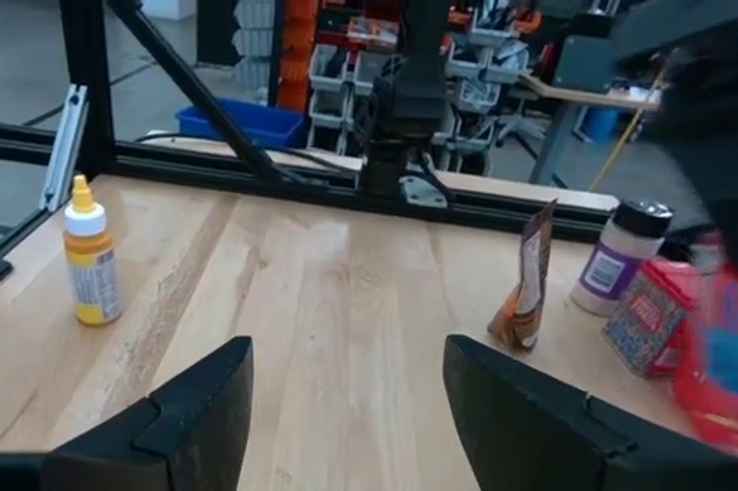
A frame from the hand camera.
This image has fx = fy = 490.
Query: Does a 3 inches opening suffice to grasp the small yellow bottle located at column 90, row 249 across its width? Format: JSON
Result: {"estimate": true}
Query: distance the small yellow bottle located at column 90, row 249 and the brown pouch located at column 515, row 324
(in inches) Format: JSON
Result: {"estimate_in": 13.3}
